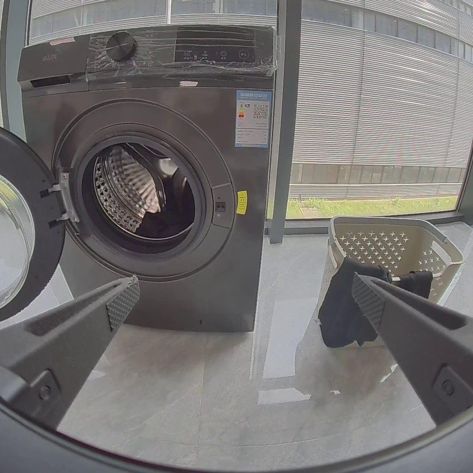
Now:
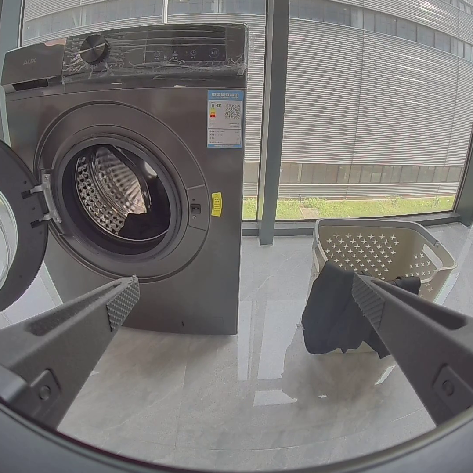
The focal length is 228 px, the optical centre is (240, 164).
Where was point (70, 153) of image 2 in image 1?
[91, 152]
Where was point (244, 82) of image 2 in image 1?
[272, 83]
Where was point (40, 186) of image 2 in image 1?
[58, 185]
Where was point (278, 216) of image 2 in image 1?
[287, 215]
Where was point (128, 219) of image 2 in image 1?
[145, 218]
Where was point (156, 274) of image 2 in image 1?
[177, 272]
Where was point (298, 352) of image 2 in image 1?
[314, 347]
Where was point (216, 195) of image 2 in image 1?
[242, 193]
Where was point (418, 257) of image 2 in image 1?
[427, 253]
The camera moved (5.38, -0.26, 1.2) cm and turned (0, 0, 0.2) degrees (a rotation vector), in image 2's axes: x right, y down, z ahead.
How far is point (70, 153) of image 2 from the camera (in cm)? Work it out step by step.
In image 1: (91, 152)
Lens distortion: too large to triangulate
Depth by eye ≈ 44.2 cm
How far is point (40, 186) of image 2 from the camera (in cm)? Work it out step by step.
In image 1: (58, 185)
Lens distortion: too large to triangulate
Depth by eye ≈ 44.4 cm
